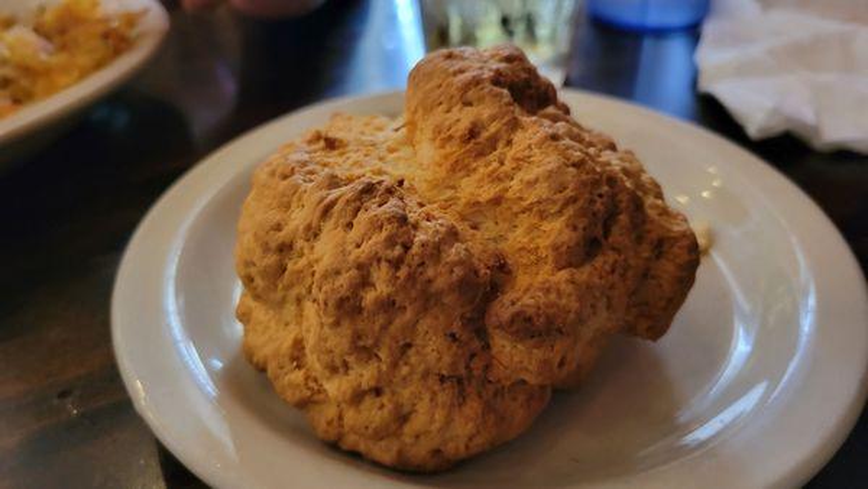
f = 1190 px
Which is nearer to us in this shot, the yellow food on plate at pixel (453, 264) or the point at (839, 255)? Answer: yellow food on plate at pixel (453, 264)
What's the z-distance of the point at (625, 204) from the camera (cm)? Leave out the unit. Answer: 26.3
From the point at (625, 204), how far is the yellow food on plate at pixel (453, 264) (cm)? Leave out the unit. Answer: 4.4
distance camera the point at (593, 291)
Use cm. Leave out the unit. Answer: 25.2
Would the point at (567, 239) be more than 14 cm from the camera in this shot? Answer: yes
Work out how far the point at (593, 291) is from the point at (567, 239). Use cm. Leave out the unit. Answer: 1.2
